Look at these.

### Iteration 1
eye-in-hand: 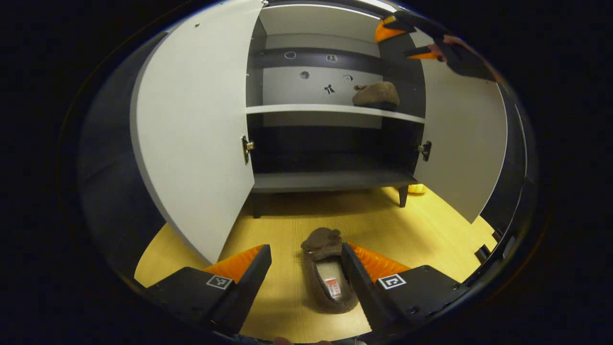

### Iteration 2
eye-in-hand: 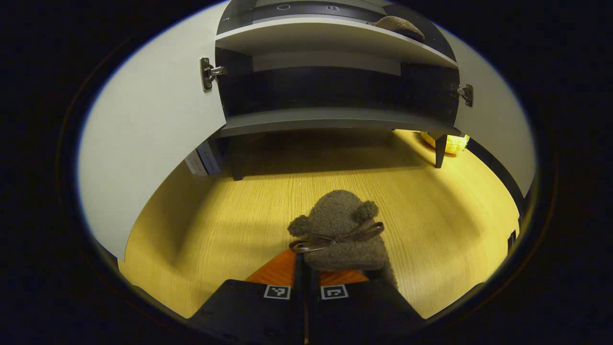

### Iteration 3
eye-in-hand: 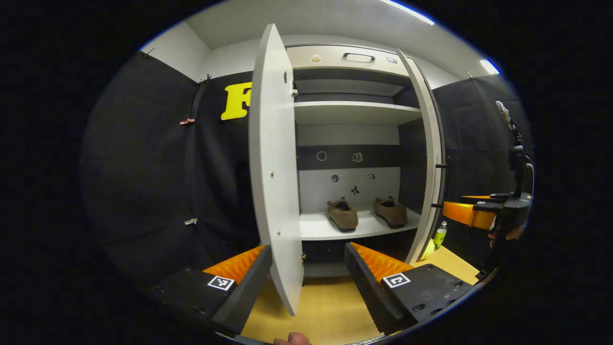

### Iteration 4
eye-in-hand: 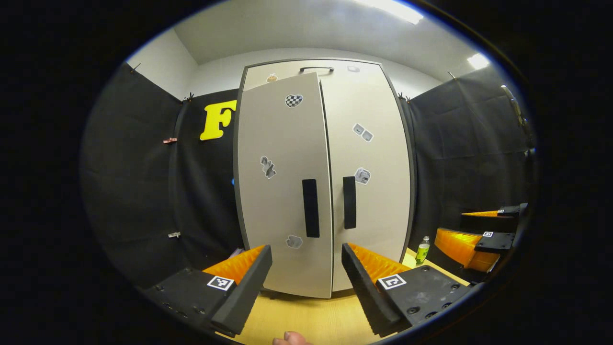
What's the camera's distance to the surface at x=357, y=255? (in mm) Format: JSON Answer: {"result_mm": 109}
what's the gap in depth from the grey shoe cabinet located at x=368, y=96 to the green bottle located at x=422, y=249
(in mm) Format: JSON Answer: {"result_mm": 121}
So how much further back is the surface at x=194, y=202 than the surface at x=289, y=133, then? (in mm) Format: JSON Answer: {"result_mm": 467}
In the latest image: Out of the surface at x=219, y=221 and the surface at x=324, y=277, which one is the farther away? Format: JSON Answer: {"result": "surface at x=219, y=221"}
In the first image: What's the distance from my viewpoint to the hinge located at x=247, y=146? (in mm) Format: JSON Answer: {"result_mm": 298}
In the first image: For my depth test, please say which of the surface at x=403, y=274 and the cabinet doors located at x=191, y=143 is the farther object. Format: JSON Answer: {"result": "cabinet doors located at x=191, y=143"}
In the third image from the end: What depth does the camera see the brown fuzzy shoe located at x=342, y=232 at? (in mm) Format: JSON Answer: {"result_mm": 117}
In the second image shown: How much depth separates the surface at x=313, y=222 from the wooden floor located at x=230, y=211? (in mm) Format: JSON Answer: {"result_mm": 86}
